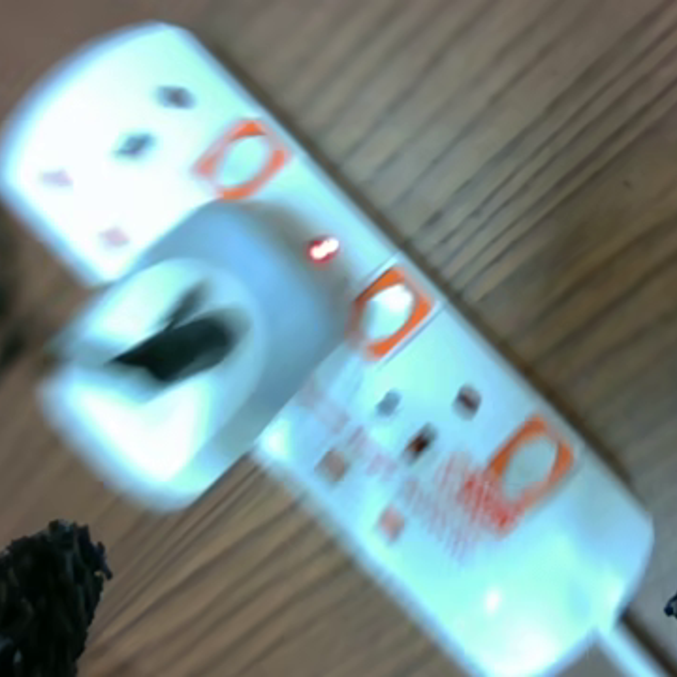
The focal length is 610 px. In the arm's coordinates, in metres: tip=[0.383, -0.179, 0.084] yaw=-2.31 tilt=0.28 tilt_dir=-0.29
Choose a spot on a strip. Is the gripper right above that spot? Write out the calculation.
Strip: at (450, 452)
Where the gripper would land: (431, 425)
Offset right in the image ≈ 0.005 m
Offset up in the image ≈ -0.007 m
Image right, in the arm's axes = (cos(yaw), sin(yaw)) = (cos(-2.31), sin(-2.31)) = (-0.674, -0.739)
Image up, in the arm's axes = (-sin(yaw), cos(yaw)) = (0.739, -0.674)
Move = offset right × image right + offset up × image up = 0.005 × (-0.674, -0.739) + (-0.007) × (0.739, -0.674) = (-0.009, 0.001) m
Goal = tip + move = (0.383, -0.179) + (-0.009, 0.001) = (0.374, -0.178) m
Distance to move = √((-0.009)² + 0.001²) = 0.009 m
Lined up (within 0.02 m)? 0.009 < 0.02, so yes
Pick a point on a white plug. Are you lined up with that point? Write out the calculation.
White plug: at (170, 384)
Where the gripper would land: (431, 425)
Offset right in the image ≈ -0.049 m
Offset up in the image ≈ 0.020 m
Image right, in the arm's axes = (cos(yaw), sin(yaw)) = (cos(-2.31), sin(-2.31)) = (-0.674, -0.739)
Image up, in the arm's axes = (-sin(yaw), cos(yaw)) = (0.739, -0.674)
Move = offset right × image right + offset up × image up = -0.049 × (-0.674, -0.739) + 0.020 × (0.739, -0.674) = (0.048, 0.023) m
Goal = tip + move = (0.383, -0.179) + (0.048, 0.023) = (0.431, -0.156) m
Distance to move = √(0.048² + 0.023²) = 0.053 m
Lined up (within 0.02 m)? 0.053 ≥ 0.02, so no
